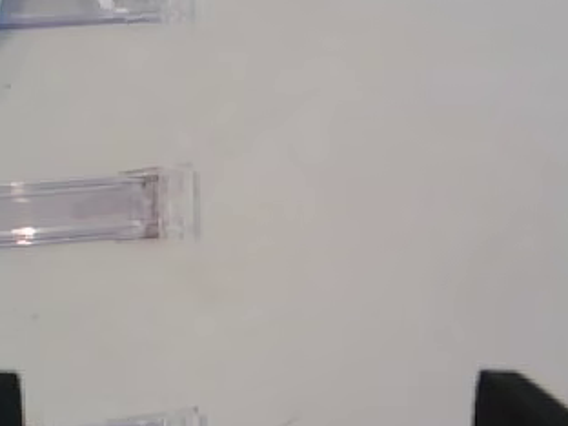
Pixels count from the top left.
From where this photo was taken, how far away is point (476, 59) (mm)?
Estimated at 451 mm.
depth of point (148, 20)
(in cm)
Estimated at 46.2 cm.
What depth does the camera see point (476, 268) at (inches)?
Maybe 14.4 in.
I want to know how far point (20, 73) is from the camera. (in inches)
17.1 in, roughly.
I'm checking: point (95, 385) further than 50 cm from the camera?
no
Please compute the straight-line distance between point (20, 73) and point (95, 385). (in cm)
Roughly 18.0 cm in a straight line.
